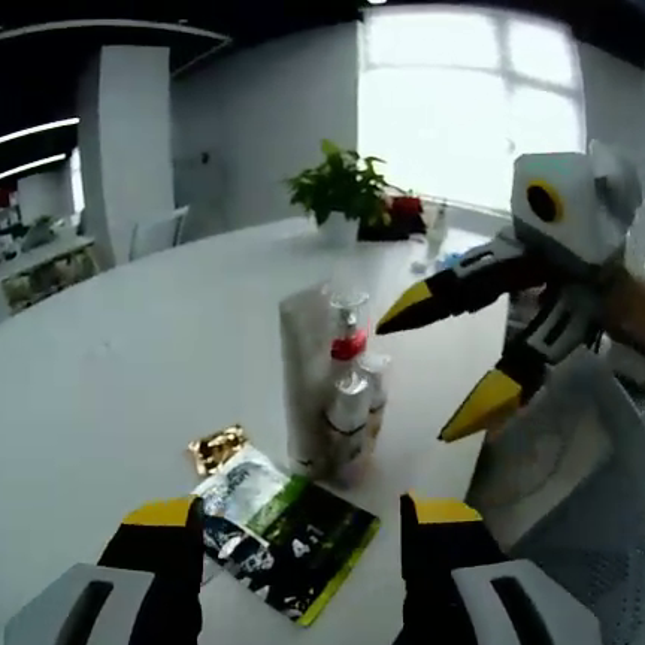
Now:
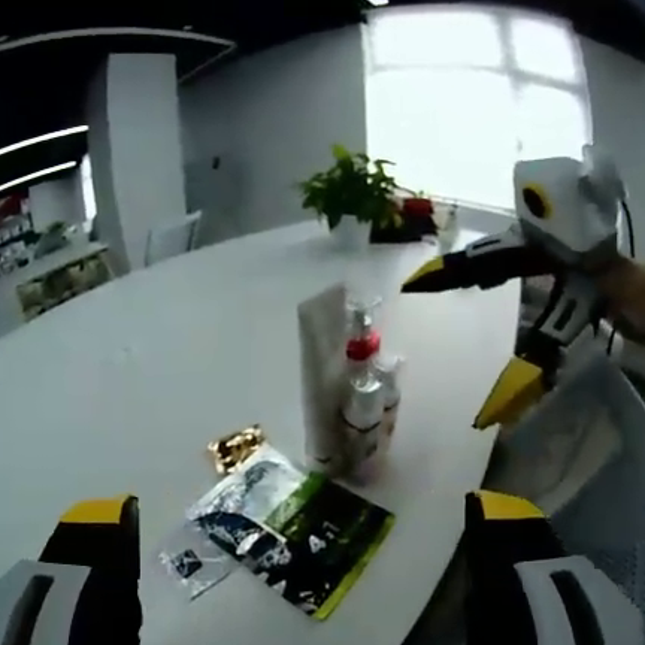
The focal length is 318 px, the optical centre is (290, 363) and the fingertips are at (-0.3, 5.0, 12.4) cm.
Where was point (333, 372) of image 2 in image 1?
[316, 372]
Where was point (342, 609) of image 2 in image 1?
[327, 616]
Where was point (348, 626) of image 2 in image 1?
[333, 633]
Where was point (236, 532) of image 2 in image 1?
[218, 535]
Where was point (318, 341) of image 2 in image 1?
[301, 339]
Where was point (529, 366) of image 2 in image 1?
[508, 381]
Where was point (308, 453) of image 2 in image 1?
[290, 454]
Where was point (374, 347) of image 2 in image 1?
[359, 346]
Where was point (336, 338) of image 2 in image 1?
[320, 336]
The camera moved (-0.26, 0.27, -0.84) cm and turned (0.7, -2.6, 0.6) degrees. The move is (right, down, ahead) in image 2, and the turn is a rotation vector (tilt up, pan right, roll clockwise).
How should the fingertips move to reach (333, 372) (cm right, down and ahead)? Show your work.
Same point in image 1: (316, 372)
Lens distortion: small
With the camera's turn undone = (316, 372) rotated by (-0.7, 2.6, -0.6) degrees = (331, 376)
Disparity in y = 376 − 372 = 4 px, too small to triangulate
Depth by eye ≈ 23.1 cm
Right of the camera = (x − centre x) × depth / focal length = (333 − 290) × 23.1 / 318 = 3.1 cm
Down from the camera = (y − centre y) × depth / focal length = (372 − 363) × 23.1 / 318 = 0.7 cm
Offset = (right, down, depth) − fingertips = (3.1, 0.7, 23.1) − (-0.3, 5.0, 12.4) = (3.4, -4.3, 10.7) cm
Between the fingers? no
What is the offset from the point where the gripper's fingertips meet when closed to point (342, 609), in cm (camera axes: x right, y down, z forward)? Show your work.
Same point in image 1: (327, 616)
Lens distortion: too large to triangulate
Depth by eye ≈ 18.5 cm
Right of the camera ≈ 3.9 cm
Down from the camera ≈ 18.7 cm
Offset = (right, down, depth) − fingertips = (3.9, 18.7, 18.5) − (-0.3, 5.0, 12.4) = (4.2, 13.7, 6.1) cm
Between the fingers? no
